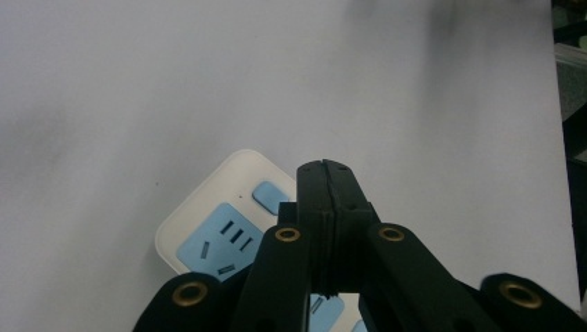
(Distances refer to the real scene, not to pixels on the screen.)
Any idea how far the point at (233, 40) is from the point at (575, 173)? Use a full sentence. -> The segment joining the point at (233, 40) and the point at (575, 173) has a length of 36.8 cm.
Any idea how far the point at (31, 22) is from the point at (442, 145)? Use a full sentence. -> The segment joining the point at (31, 22) and the point at (442, 145) has a length of 31.2 cm.
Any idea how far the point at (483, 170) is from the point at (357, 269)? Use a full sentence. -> The segment joining the point at (483, 170) and the point at (357, 269) has a length of 16.9 cm.
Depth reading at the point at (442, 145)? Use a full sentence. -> Measured from the camera, the point at (442, 145) is 20.5 cm away.
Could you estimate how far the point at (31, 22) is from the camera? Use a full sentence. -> Looking through the camera, the point at (31, 22) is about 22.3 cm away.
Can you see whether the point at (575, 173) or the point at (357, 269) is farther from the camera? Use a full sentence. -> Of the point at (575, 173) and the point at (357, 269), the more distant from the viewpoint is the point at (575, 173).
